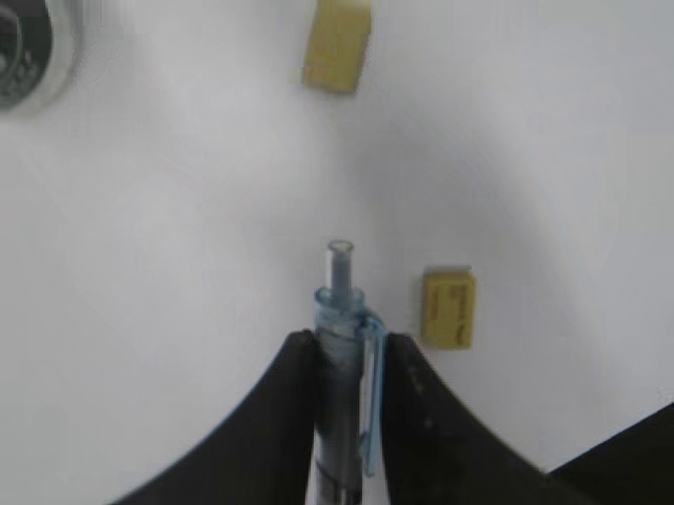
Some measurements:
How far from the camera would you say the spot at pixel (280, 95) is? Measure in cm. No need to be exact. 23 centimeters
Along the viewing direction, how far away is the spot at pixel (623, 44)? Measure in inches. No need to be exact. 9 inches
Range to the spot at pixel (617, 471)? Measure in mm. 271 millimeters
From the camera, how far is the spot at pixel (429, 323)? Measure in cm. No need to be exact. 24 centimeters
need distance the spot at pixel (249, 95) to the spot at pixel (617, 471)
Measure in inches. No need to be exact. 10 inches
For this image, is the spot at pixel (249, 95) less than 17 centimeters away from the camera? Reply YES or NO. NO
